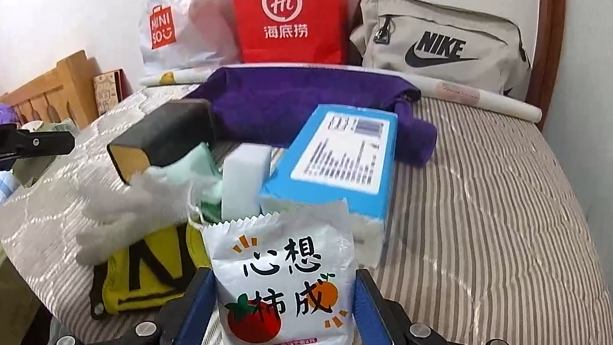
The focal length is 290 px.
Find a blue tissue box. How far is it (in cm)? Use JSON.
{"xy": [337, 168], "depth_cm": 20.6}
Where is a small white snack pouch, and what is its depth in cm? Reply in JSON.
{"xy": [284, 285], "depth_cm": 10.8}
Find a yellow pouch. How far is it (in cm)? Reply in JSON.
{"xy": [147, 270], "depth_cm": 20.7}
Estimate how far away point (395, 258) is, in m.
0.215
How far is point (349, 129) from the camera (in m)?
0.247
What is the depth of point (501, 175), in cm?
27.7
